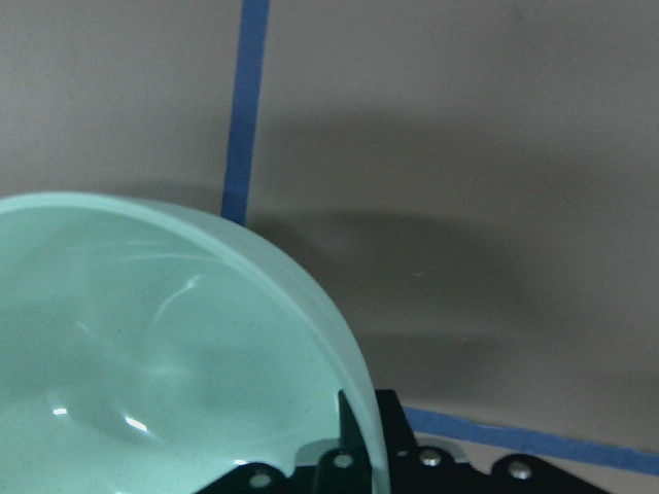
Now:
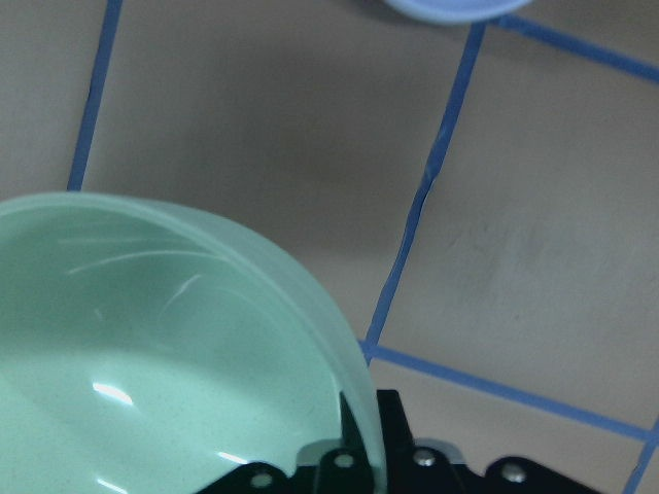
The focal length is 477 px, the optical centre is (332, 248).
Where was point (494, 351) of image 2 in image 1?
out of view
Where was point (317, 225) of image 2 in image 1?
out of view
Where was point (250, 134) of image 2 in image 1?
out of view
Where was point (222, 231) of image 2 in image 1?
moved
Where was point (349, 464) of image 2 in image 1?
on the gripper
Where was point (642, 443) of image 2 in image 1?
out of view
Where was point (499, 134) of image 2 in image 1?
out of view
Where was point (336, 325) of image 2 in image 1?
moved
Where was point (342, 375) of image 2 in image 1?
moved
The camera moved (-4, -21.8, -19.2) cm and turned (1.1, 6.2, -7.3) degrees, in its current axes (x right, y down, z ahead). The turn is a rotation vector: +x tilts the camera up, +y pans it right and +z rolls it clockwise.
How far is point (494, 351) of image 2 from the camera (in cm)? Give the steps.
Same point in image 1: out of view, so can't triangulate
Depth: about 34.8 cm
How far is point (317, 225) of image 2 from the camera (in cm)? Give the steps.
Same point in image 1: out of view, so can't triangulate
Depth: about 33.6 cm
